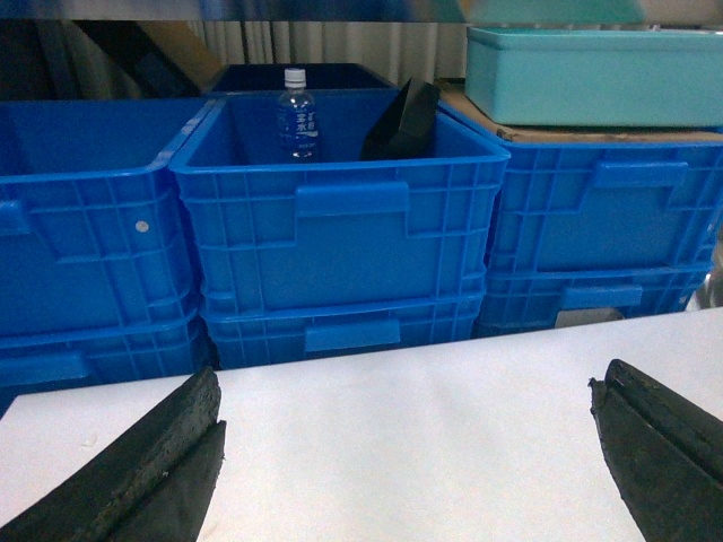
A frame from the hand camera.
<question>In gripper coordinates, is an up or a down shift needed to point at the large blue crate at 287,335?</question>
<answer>down</answer>
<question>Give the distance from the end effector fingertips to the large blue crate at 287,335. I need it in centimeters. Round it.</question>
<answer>40 centimeters</answer>
